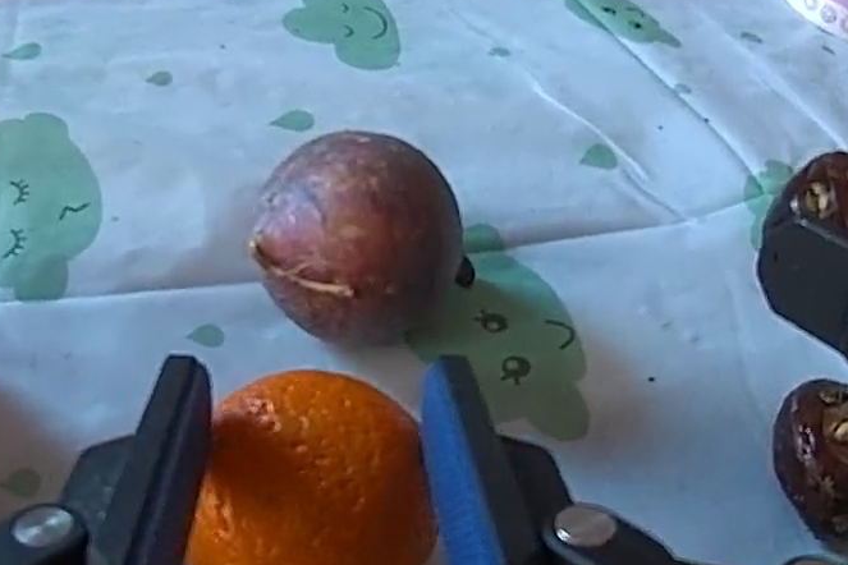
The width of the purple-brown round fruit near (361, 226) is 1.8 in.
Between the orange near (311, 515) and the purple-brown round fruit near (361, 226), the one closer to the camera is the orange.
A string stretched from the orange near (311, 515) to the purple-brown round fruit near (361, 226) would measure 2.5 in.
